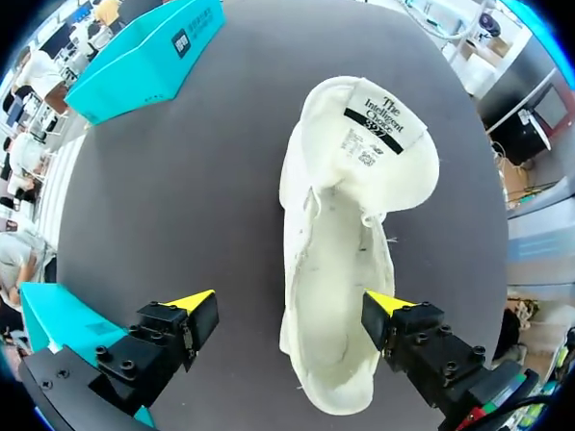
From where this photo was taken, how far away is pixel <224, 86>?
About 28.9 centimeters
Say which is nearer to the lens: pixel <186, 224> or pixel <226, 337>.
Pixel <226, 337>
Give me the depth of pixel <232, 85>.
About 28.8 centimeters
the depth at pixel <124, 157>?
About 27.0 centimeters
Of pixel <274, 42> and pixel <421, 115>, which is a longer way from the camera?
Pixel <274, 42>
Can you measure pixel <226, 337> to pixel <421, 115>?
About 43.8 centimeters
